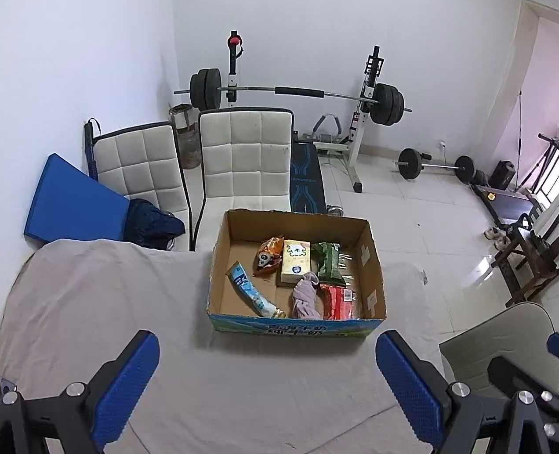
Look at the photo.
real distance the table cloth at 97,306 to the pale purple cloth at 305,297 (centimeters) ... 48.2
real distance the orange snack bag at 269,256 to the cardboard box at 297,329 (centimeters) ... 17.6
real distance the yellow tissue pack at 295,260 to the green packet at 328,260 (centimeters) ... 7.4
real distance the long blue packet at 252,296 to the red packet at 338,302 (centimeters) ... 18.1
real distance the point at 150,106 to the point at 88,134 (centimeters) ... 72.6
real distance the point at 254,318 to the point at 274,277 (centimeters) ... 17.7
